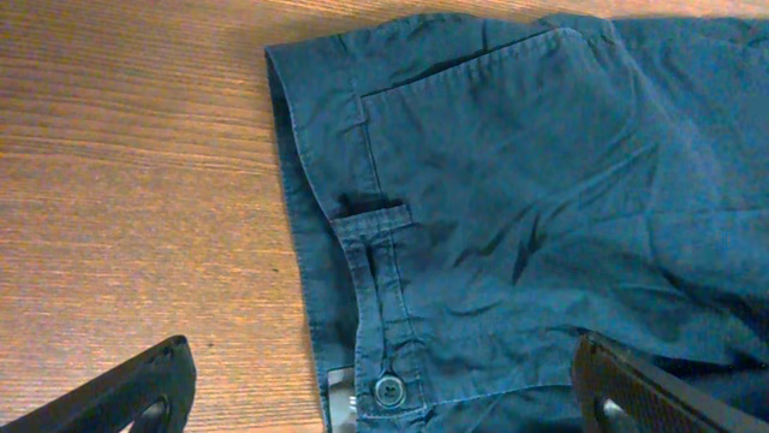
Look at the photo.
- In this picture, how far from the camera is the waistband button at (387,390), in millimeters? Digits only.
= 223
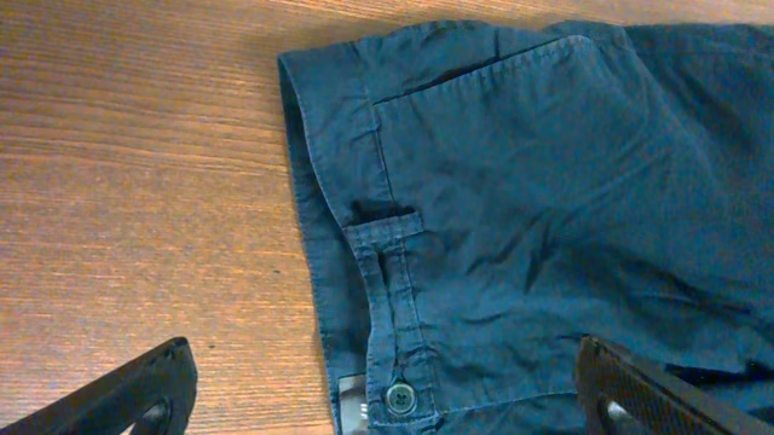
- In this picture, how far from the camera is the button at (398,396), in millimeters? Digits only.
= 218
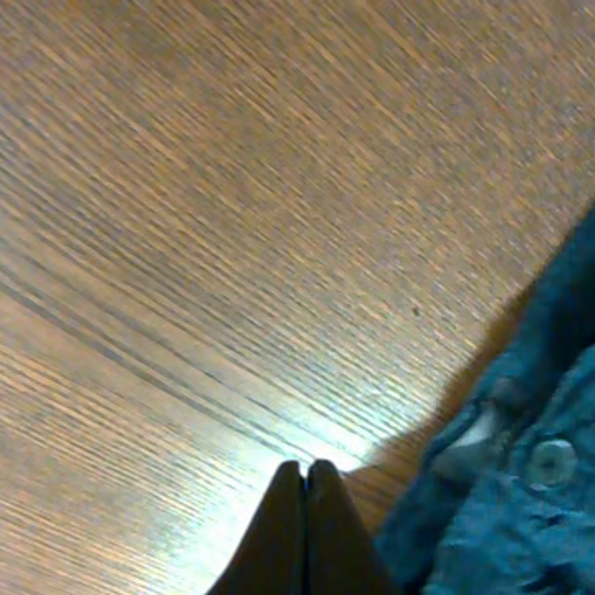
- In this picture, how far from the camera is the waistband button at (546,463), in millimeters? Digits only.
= 186
